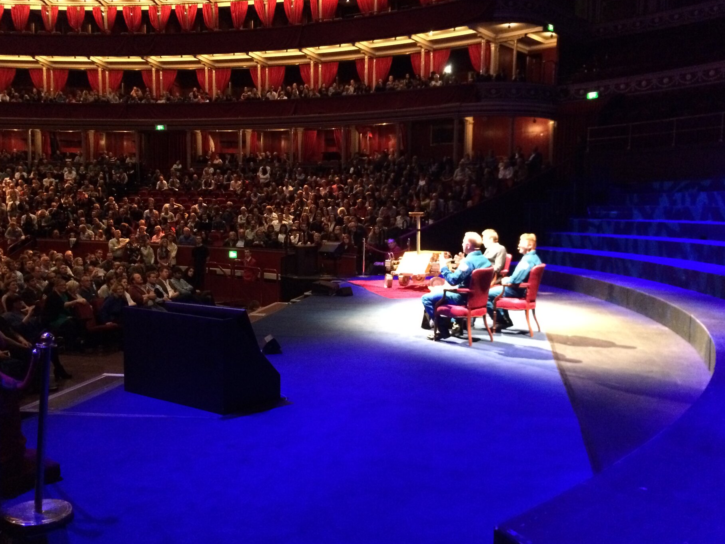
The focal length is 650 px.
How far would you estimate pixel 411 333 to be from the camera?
27.1 feet

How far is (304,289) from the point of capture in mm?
13857

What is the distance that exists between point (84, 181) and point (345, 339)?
1838cm

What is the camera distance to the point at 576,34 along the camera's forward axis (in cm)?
2137

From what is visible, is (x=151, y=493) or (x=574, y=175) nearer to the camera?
(x=151, y=493)

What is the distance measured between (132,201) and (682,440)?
20622 mm

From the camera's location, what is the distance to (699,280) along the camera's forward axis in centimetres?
852

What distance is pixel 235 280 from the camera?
50.0 ft

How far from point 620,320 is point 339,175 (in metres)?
13.5

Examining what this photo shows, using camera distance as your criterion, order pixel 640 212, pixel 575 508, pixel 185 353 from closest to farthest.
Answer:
1. pixel 575 508
2. pixel 185 353
3. pixel 640 212

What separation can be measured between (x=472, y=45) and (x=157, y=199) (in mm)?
12192

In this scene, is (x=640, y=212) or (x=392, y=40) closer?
(x=640, y=212)

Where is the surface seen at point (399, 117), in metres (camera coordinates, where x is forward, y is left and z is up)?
(22.41, -1.26, 5.32)

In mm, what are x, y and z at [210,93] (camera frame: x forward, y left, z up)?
(28771, 6672, 7847)

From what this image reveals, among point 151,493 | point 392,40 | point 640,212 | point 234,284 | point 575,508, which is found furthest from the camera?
point 392,40

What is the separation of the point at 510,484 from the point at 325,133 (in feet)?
81.7

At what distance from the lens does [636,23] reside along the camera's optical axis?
68.1 ft

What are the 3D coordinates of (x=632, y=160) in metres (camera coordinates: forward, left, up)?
(15.32, -6.34, 2.62)

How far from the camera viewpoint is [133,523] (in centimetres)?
337

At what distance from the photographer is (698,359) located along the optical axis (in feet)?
21.4

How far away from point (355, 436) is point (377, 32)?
20.8m

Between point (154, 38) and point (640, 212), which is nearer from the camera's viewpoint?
point (640, 212)

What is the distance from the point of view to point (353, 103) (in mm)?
23541
